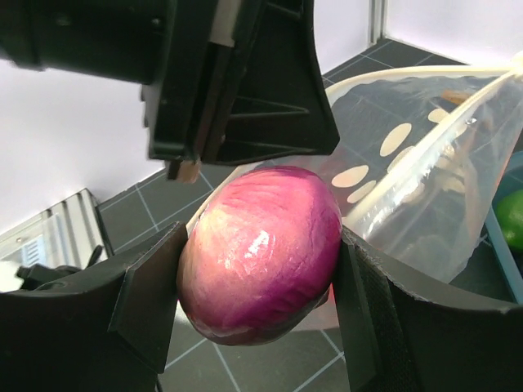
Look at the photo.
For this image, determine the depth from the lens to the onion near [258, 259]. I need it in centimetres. 10.3cm
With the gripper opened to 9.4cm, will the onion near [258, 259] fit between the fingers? yes
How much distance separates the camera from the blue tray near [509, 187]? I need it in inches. 14.0in
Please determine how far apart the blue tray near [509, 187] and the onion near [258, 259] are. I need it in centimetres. 37.8cm
